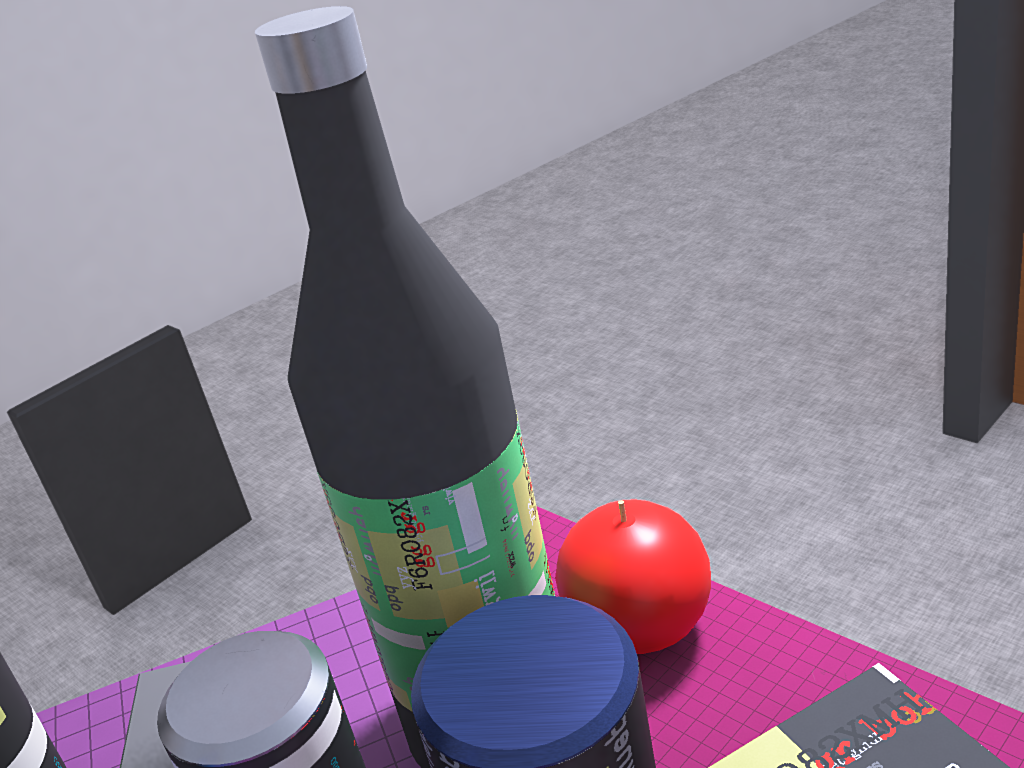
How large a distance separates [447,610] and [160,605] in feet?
5.650

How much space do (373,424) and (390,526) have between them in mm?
43

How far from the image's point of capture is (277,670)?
33.6cm

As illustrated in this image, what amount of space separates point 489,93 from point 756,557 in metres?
1.976

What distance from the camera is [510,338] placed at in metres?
2.597

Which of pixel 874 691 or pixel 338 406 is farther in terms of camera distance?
pixel 874 691

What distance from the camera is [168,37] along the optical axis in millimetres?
2667

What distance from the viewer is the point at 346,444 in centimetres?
36.6

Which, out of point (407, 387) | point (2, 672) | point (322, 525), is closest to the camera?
point (407, 387)

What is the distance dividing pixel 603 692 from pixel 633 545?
0.442 feet

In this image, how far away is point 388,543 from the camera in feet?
1.263

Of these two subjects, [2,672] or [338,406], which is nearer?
[338,406]

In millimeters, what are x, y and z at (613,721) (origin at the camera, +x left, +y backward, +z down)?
(-31, -331, 101)

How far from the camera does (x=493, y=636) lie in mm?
366

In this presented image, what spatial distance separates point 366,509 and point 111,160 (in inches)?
99.77

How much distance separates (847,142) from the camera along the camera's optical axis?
10.684 feet

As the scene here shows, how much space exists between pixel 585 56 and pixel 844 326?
5.118 ft

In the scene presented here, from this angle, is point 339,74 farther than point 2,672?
No

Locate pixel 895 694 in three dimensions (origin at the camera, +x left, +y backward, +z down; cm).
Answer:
(-14.6, -41.9, 11.8)

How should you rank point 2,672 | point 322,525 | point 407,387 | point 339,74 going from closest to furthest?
point 339,74, point 407,387, point 2,672, point 322,525

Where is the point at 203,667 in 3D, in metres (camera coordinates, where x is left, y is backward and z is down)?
(0.096, -0.343, 0.088)

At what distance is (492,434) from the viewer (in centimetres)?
37.8

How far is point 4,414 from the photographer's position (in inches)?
105.70
